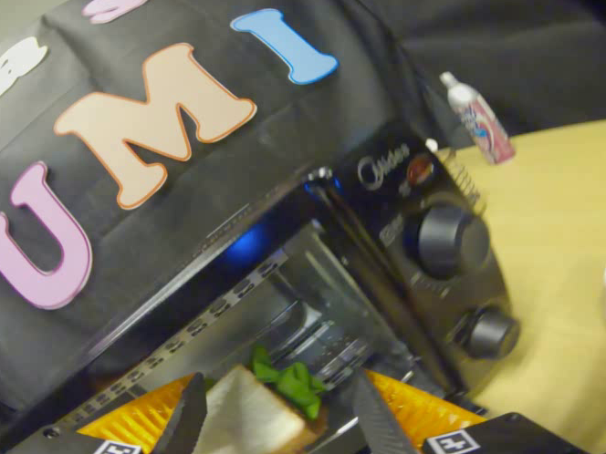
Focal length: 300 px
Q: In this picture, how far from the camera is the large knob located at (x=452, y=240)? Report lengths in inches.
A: Approximately 4.5 inches.
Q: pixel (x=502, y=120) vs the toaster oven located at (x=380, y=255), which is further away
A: Pixel (x=502, y=120).
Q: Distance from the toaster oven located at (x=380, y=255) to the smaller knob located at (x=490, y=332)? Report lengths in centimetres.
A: Approximately 7.7 centimetres.
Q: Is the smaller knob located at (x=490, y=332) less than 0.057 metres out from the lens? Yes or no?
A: No.
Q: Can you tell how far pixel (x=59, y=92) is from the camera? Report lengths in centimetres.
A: Approximately 47.1 centimetres.
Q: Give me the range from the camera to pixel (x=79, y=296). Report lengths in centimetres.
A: Approximately 50.2 centimetres.
